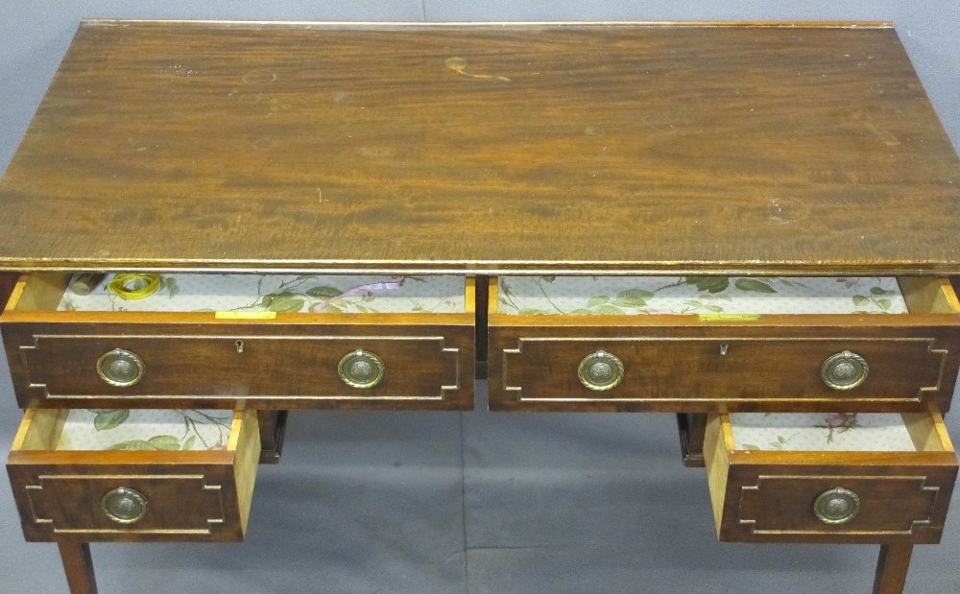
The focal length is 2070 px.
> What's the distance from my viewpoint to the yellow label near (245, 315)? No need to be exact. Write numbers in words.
Two hundred forty-five centimetres
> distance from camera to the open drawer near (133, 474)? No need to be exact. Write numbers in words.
Two hundred fifty-one centimetres
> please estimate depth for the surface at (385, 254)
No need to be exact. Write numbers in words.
Two hundred forty-one centimetres
